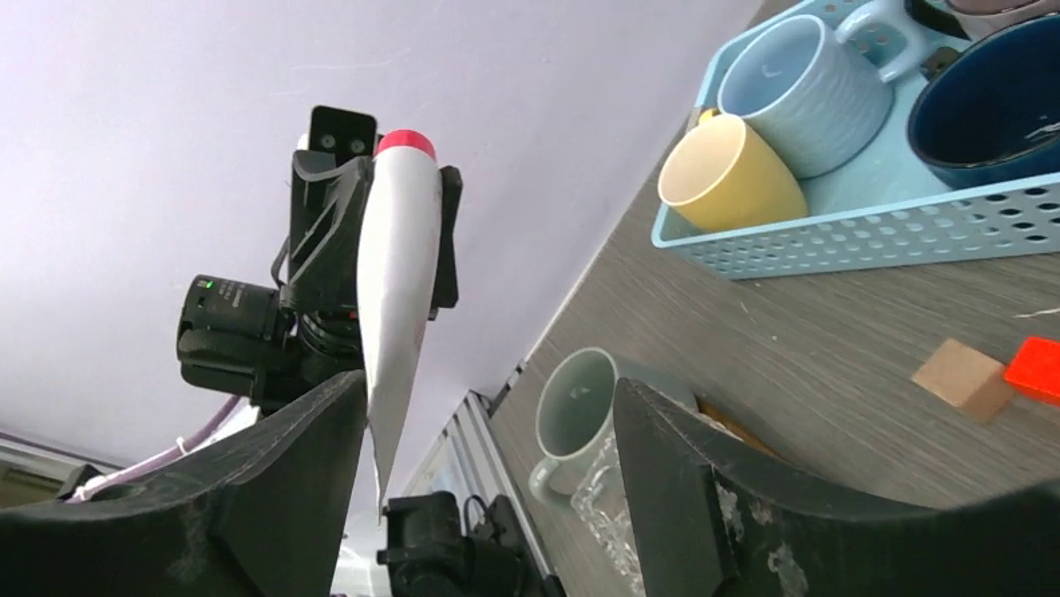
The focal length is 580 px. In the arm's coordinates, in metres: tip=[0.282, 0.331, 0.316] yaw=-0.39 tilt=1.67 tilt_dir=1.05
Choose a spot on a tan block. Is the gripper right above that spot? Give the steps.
Tan block: at (960, 374)
Where the gripper would land: below the picture
Offset right in the picture ≈ 0.063 m
Offset up in the picture ≈ 0.109 m
Picture right, in the arm's axes = (cos(yaw), sin(yaw)) = (cos(-0.39), sin(-0.39)) = (0.925, -0.380)
Picture up, in the arm's axes = (-sin(yaw), cos(yaw)) = (0.380, 0.925)
Move = offset right * picture right + offset up * picture up = 0.063 * (0.925, -0.380) + 0.109 * (0.380, 0.925) = (0.100, 0.077) m
Target = tip + move = (0.282, 0.331) + (0.100, 0.077) = (0.382, 0.408) m
Distance to move = sqrt(0.100^2 + 0.077^2) = 0.126 m
Lined up (within 0.02 m)? 0.126 >= 0.02, so no
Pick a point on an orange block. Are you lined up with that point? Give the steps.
Orange block: at (1031, 374)
Where the gripper would land: below the picture
Offset right in the picture ≈ 0.086 m
Offset up in the picture ≈ 0.095 m
Picture right, in the arm's axes = (cos(yaw), sin(yaw)) = (cos(-0.39), sin(-0.39)) = (0.925, -0.380)
Picture up, in the arm's axes = (-sin(yaw), cos(yaw)) = (0.380, 0.925)
Move = offset right * picture right + offset up * picture up = 0.086 * (0.925, -0.380) + 0.095 * (0.380, 0.925) = (0.116, 0.055) m
Target = tip + move = (0.282, 0.331) + (0.116, 0.055) = (0.398, 0.386) m
Distance to move = sqrt(0.116^2 + 0.055^2) = 0.128 m
Lined up (within 0.02 m)? 0.128 >= 0.02, so no
